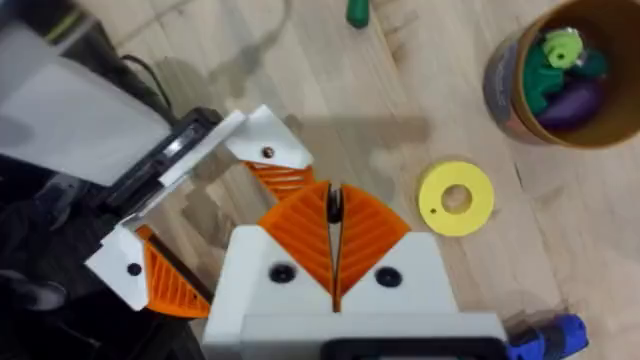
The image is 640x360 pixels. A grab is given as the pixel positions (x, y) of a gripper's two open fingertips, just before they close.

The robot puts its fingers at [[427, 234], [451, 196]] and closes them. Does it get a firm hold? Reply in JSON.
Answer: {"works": true}

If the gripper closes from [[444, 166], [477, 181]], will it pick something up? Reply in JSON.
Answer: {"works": false, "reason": "too_narrow"}

